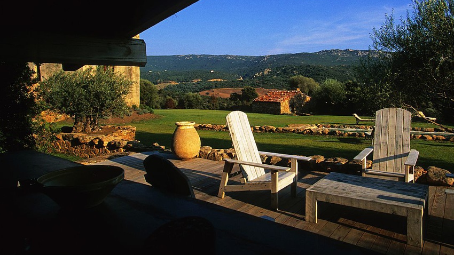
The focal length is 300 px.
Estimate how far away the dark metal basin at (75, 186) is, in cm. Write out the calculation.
Edges: (36, 181), (124, 178)
Actual span: about 37.7 cm
Apparent span = sqrt((124 - 36)^2 + (181 - 178)^2) = 88 px
Depth = focal length * actual span / apparent span = 300 * 37.7 / 88 = 128.5 cm
